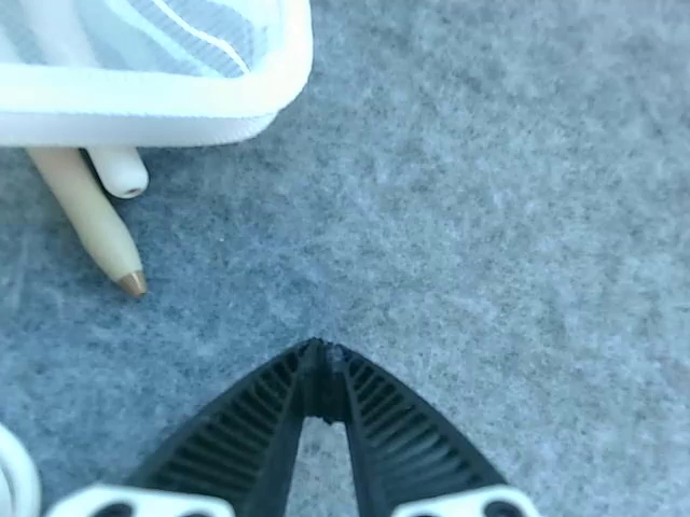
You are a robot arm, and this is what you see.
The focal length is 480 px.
**The tan pen at x=92, y=221 — depth (centimeters)?**
12.4 cm.

**Estimate the true distance between the tan pen at x=92, y=221 and the white pen at x=116, y=171. [centimeters]**
1.4 cm.

**How far away does point x=374, y=375 sit from the point where this was shot (centimeters)?**
10.9 cm.

**distance camera the white pen at x=116, y=171
[centimeters]**
12.5 cm.

**Does point x=605, y=237 sit beyond the 30 cm mark from the camera? Write 1 for yes and 0 for no.**
0

**From the camera, how far is point x=157, y=23 (centimeters)?**
13.6 cm.

**What's the depth of point x=297, y=273 in this frame (centimeters)?**
13.5 cm.

